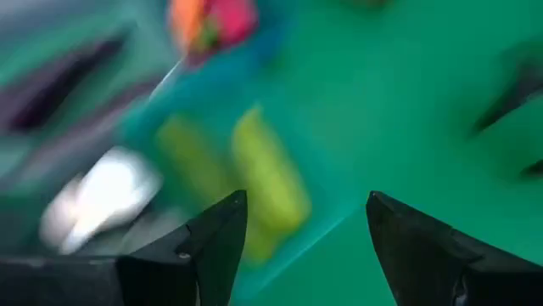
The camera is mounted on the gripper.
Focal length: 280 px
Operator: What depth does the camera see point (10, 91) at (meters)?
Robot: 0.269m
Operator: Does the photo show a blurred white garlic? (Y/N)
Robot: Y
